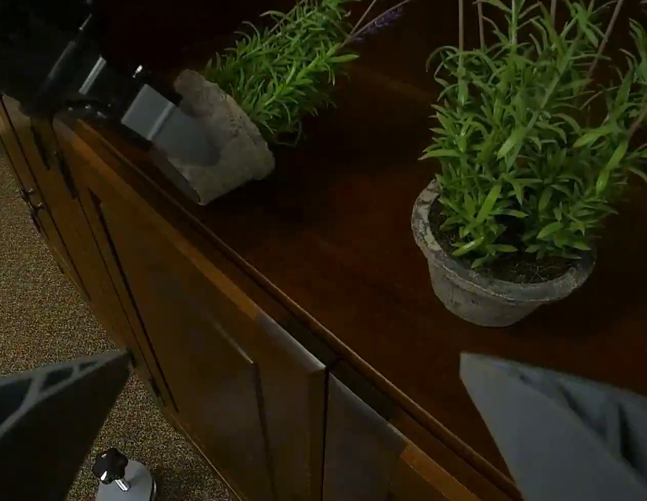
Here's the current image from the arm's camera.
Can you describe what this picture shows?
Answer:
Green leafy plants in weathered pots sit on a dark wooden cabinet, one of them tipped at an angle beside a gripper, with speckled carpet on the floor below.
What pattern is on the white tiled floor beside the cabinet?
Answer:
The floor isn't white tile; it is covered in brownish speckled carpet.
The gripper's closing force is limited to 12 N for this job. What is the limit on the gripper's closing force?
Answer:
12 N
what depth is the pot at (223, 142) at
[centimeters] Just the number.
Answer:
33.1
How far are the spot at (607, 371) and the pot at (223, 142) from each other? [centimeters] Just the number.
Answer:
27.7
Which one is more distant from the lens: the spot at (292, 172) or the spot at (607, 371)?
Answer:
spot at (292, 172)
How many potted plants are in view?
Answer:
There are two potted plants.
